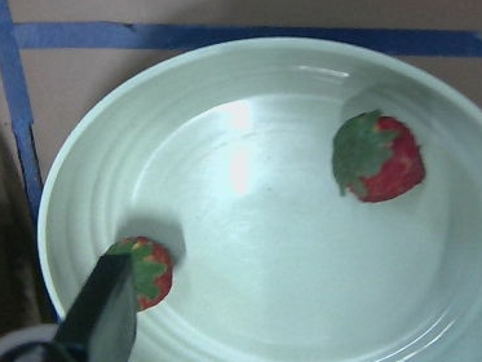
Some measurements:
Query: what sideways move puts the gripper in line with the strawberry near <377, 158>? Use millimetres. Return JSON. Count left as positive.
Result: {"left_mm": -23}
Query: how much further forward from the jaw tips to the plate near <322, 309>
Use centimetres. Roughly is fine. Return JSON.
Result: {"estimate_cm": 9}
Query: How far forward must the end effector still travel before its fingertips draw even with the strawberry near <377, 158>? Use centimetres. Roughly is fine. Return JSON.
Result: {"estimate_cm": 5}
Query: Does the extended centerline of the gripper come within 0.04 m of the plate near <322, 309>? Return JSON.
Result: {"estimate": false}
